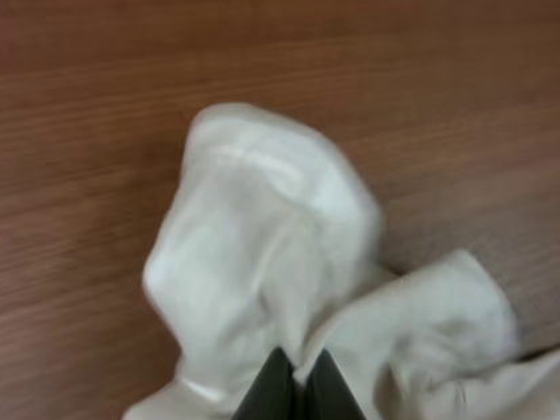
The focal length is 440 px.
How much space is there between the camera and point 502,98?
194 millimetres

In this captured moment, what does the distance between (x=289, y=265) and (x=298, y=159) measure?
3.8 centimetres

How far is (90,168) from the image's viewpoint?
0.461ft

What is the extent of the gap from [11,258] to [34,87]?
0.180 ft

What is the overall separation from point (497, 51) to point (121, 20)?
0.165 metres

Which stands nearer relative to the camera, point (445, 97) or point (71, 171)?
point (71, 171)

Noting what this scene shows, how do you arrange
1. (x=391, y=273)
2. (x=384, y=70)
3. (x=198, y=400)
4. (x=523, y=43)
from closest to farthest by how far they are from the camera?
(x=198, y=400), (x=391, y=273), (x=384, y=70), (x=523, y=43)

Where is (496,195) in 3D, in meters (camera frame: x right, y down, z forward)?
(0.091, -0.006, 0.177)

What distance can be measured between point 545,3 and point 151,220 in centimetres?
22.7

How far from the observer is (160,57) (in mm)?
157

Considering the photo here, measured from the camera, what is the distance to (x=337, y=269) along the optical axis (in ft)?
0.482

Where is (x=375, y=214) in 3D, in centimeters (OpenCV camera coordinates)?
(3.6, 0.2, 16.1)

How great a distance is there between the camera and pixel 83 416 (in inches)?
4.77

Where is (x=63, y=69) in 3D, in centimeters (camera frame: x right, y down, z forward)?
(-7.1, -4.6, 14.7)

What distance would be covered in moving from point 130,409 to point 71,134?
0.086 m

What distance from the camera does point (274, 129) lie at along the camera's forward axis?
154 mm

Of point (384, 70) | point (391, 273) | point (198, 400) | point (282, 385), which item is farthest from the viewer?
point (384, 70)

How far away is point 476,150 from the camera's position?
18.1 cm

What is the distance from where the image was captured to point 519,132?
0.191m

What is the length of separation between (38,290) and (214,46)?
0.334 feet

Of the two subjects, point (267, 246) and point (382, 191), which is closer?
point (267, 246)

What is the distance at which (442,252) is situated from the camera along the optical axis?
0.163 meters

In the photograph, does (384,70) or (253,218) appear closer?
(253,218)
